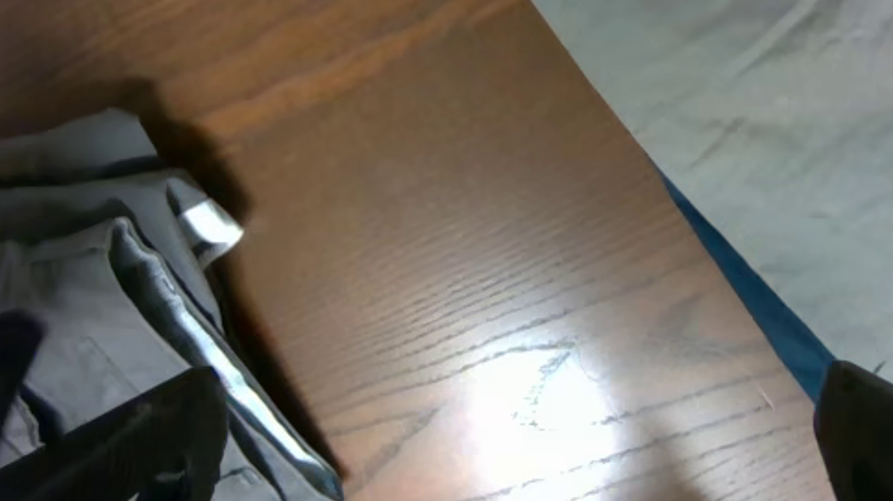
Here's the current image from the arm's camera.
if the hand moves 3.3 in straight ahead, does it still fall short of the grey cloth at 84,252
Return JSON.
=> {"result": true}
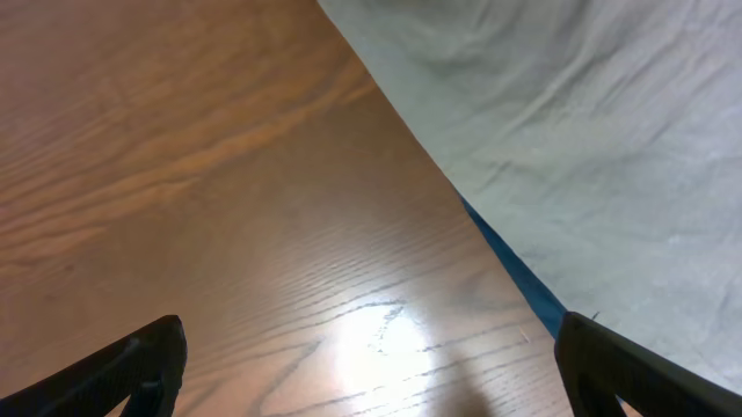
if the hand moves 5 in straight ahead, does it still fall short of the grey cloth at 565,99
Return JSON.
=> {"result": true}
